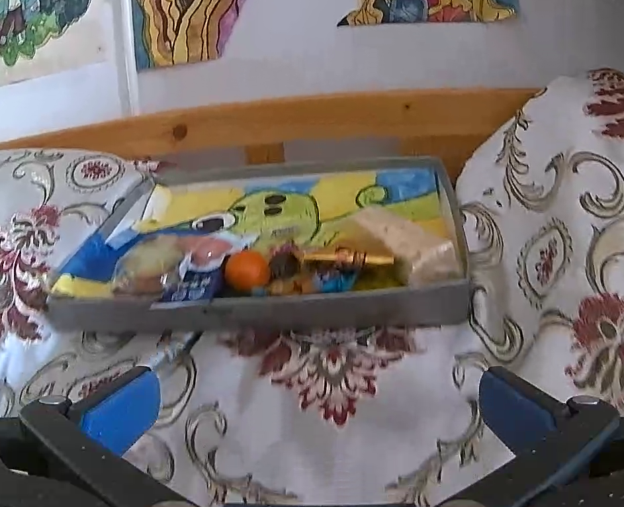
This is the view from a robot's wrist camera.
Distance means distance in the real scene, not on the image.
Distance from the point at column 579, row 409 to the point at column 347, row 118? 52.6 cm
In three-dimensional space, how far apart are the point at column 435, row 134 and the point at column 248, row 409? 39.1 cm
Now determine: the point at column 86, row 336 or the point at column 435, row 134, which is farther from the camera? the point at column 435, row 134
